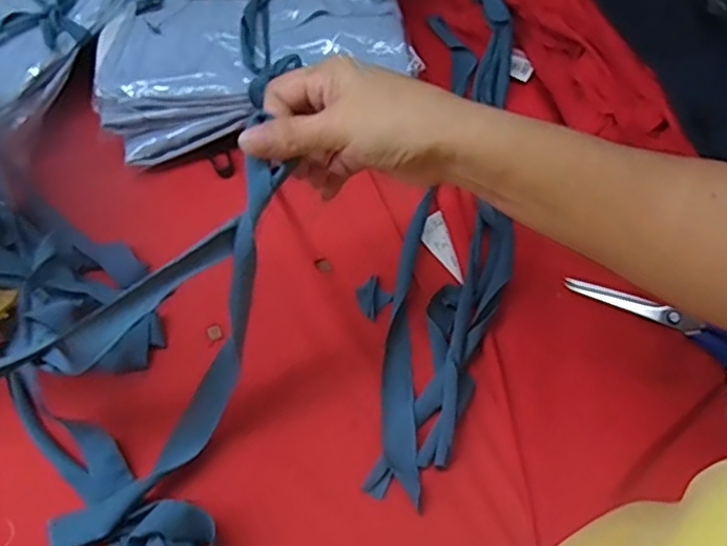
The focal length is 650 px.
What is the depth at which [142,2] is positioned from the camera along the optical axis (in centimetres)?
57.8

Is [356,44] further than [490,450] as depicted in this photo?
Yes

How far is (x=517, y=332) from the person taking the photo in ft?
1.535

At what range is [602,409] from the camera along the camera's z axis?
44.0 cm

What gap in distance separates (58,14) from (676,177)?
1.687ft

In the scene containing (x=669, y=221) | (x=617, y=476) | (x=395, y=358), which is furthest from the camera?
(x=395, y=358)

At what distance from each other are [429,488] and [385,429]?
5.0 centimetres

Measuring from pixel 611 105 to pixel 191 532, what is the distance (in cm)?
43.3

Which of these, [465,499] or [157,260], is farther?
[157,260]

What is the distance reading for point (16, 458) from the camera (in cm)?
46.5

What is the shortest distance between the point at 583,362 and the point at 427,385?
110 millimetres

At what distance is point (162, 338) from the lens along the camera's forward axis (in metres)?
0.498

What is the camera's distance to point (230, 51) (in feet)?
1.784

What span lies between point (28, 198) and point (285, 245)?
20.7 cm

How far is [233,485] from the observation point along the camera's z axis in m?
0.451

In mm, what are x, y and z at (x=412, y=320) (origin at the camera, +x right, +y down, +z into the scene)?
(37, 36, 495)

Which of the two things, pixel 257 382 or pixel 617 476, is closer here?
pixel 617 476

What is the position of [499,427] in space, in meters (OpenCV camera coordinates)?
(0.095, 0.108, 0.451)

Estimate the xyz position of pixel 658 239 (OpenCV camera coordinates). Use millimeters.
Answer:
(151, -17, 332)

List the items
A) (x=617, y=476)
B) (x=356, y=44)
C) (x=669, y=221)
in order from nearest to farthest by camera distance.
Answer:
(x=669, y=221) < (x=617, y=476) < (x=356, y=44)

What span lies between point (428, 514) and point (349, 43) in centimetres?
37.0

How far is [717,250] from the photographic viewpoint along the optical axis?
32.3cm

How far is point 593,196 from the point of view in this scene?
33.2 cm
